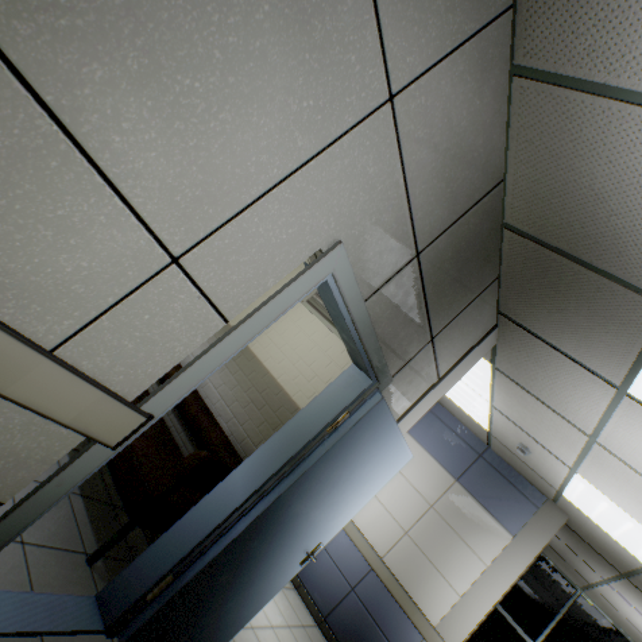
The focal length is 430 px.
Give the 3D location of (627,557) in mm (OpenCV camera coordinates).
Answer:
(3427, 2626, 5000)

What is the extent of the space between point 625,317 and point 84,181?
2.69 metres

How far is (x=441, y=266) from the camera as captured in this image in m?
2.55

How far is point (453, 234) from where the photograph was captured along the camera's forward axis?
2.43m

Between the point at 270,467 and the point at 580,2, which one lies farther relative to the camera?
the point at 270,467

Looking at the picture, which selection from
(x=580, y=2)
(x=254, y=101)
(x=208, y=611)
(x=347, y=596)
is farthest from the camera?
(x=347, y=596)

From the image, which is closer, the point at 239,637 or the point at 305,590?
the point at 239,637

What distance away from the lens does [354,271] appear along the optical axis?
6.75ft

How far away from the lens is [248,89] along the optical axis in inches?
48.8

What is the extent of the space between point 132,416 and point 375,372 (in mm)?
1508

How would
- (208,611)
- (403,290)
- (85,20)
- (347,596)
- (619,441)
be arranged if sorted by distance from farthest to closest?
1. (347,596)
2. (619,441)
3. (208,611)
4. (403,290)
5. (85,20)

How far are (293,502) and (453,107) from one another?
244cm

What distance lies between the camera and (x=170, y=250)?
4.57ft

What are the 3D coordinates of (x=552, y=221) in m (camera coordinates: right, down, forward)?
(1.27, -0.55, 2.34)

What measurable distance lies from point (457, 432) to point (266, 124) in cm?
616

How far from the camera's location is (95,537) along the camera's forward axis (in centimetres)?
305

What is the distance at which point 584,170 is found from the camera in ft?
6.43

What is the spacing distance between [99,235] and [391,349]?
193 cm

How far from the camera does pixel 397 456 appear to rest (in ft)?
11.3

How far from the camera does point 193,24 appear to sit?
106 cm

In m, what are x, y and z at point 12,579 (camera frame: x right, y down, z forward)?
(-1.53, 1.27, 2.24)

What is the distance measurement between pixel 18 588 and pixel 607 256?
11.2 ft

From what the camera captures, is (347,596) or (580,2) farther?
(347,596)
